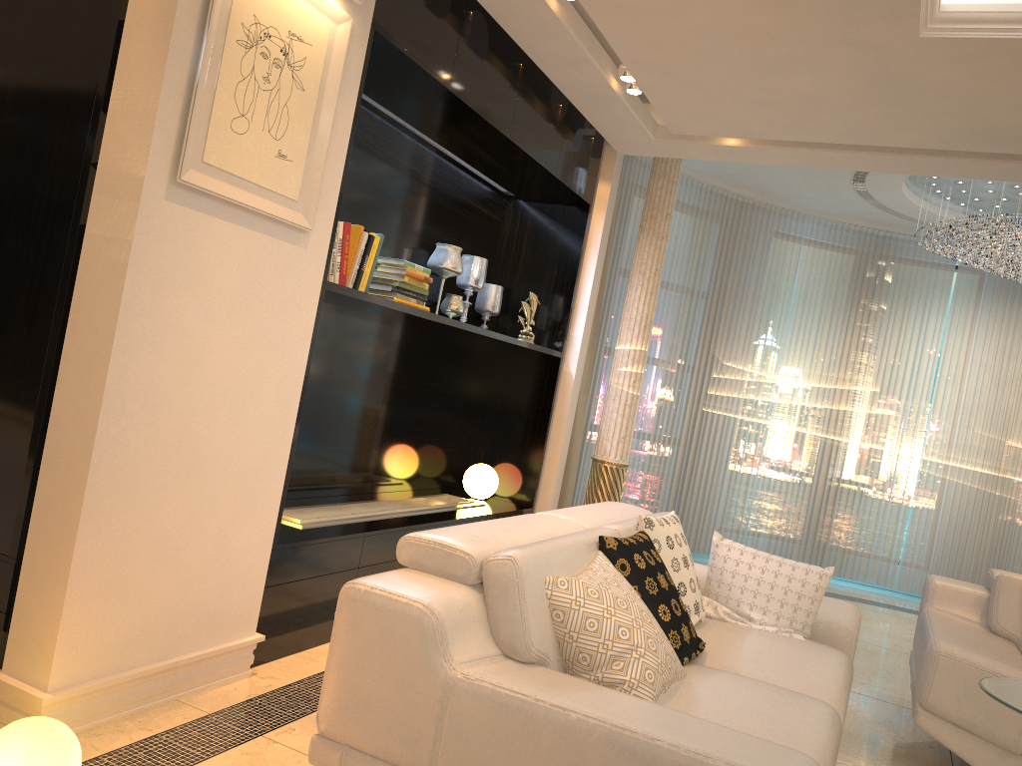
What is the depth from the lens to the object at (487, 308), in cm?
517.3
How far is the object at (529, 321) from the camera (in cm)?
511.2
